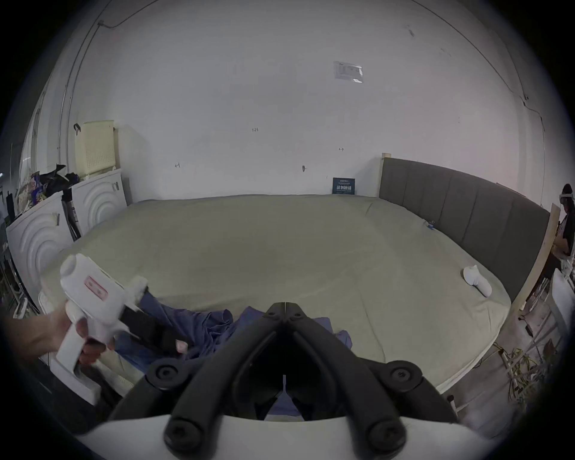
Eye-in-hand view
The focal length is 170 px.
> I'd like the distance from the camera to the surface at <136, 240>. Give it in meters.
In camera coordinates, the surface at <136, 240> has a depth of 0.538m.
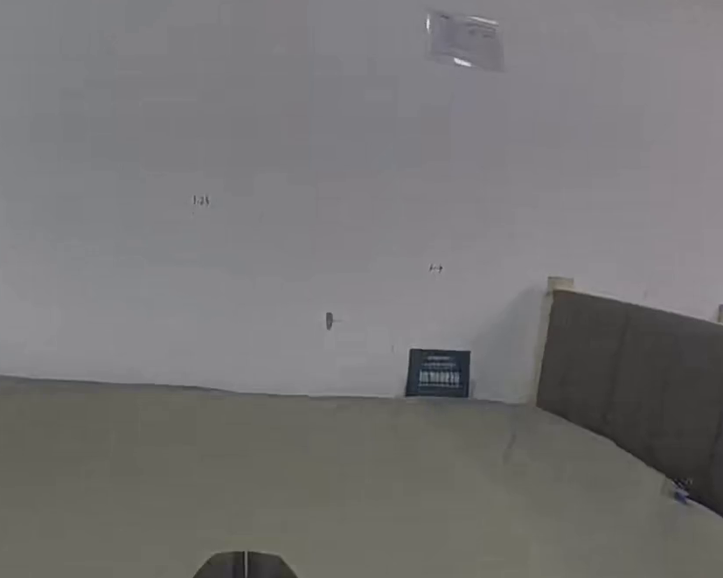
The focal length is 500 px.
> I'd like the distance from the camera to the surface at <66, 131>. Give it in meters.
In camera coordinates, the surface at <66, 131> has a depth of 1.077m.
